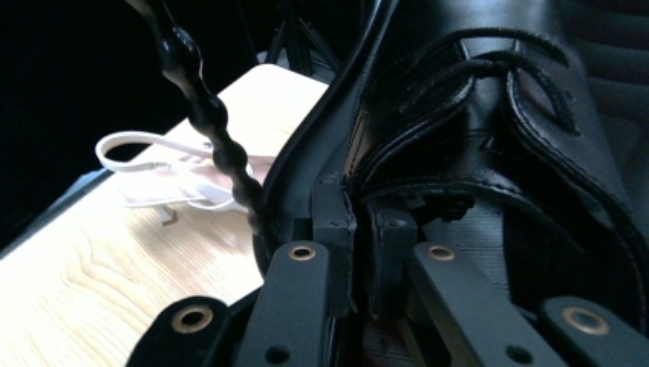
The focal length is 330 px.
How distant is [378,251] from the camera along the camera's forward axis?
81 mm

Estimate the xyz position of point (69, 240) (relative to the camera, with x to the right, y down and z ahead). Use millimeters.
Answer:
(-276, 62, 359)

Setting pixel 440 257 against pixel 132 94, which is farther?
pixel 132 94

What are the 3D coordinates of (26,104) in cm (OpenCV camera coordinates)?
(-76.6, -20.6, 85.3)

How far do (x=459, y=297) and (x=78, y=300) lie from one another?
37.4 centimetres

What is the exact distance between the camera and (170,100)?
43.59 inches

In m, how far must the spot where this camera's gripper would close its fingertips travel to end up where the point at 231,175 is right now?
0.07

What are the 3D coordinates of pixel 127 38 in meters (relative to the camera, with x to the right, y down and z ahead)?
(-0.556, -0.415, 0.940)

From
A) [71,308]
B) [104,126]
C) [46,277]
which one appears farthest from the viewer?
[104,126]

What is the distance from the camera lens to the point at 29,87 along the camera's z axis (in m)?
0.84

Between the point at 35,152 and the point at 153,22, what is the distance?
3.617ft

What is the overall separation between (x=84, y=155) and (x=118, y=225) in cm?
83.0

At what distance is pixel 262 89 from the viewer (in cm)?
48.5

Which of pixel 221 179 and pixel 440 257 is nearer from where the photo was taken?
pixel 440 257

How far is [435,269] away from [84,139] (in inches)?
46.71

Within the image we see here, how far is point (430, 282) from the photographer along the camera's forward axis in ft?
0.21

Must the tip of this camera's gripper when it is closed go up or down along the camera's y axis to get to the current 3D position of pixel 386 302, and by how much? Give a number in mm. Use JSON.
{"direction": "down", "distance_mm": 21}

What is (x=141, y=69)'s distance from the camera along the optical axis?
1.00m

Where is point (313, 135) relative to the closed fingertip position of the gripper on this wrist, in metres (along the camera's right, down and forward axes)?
(-0.016, -0.041, 0.108)

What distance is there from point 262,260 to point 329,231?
5.21 inches

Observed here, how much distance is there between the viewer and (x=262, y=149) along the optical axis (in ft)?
1.35

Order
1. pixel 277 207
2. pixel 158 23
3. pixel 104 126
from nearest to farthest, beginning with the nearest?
pixel 158 23 < pixel 277 207 < pixel 104 126

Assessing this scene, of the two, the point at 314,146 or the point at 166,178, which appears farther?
the point at 166,178

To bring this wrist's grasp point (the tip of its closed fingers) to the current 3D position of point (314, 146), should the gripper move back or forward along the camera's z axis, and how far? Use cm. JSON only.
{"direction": "forward", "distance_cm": 10.8}

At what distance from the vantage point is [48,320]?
1.005 feet

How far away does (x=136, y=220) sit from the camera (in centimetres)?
36.5
